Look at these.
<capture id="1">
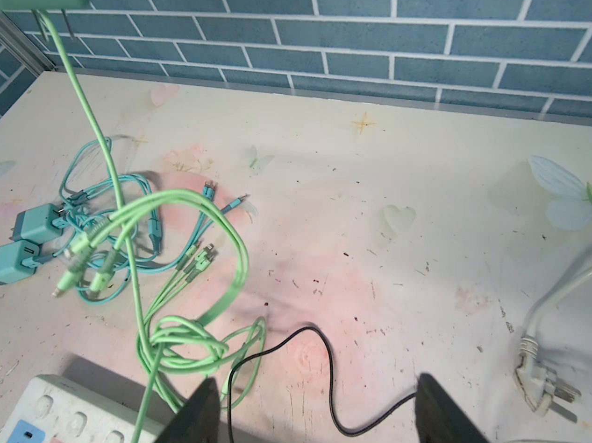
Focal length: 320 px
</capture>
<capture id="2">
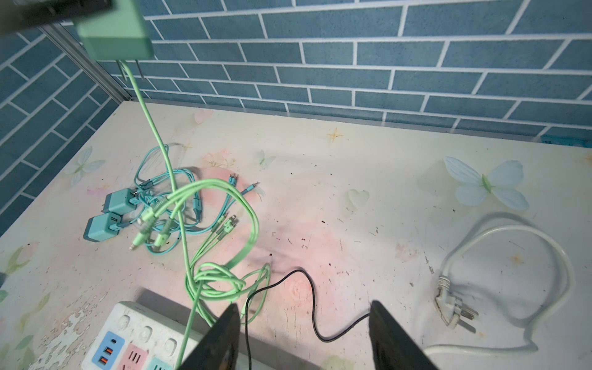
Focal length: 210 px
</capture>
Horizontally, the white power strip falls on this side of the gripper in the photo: left
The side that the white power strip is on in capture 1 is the left.
